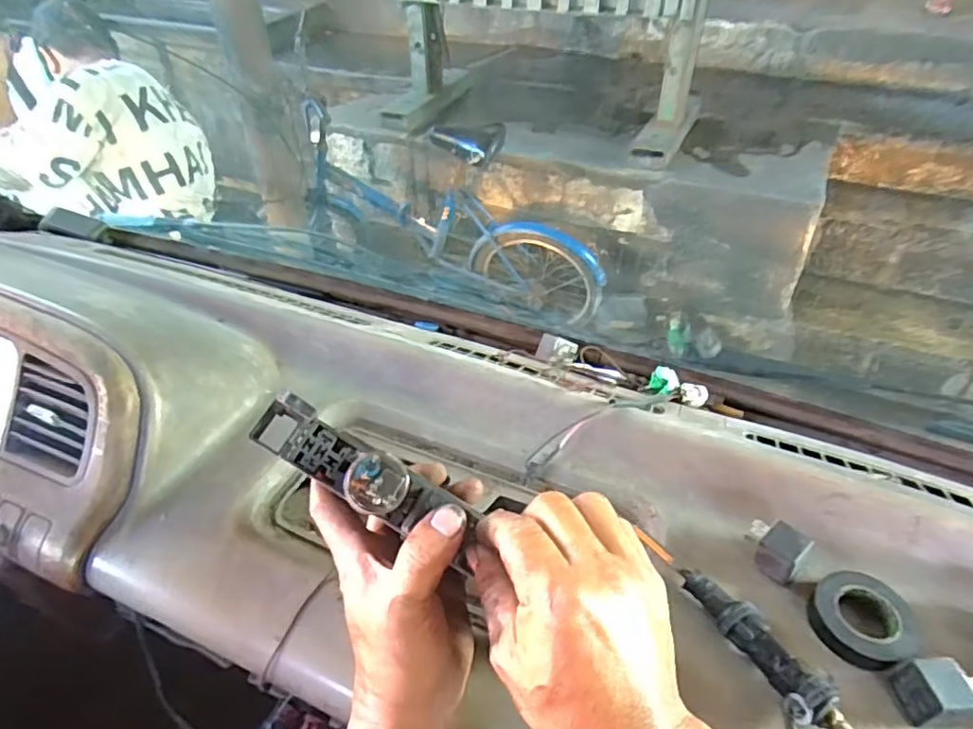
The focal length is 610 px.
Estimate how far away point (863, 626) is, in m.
0.38
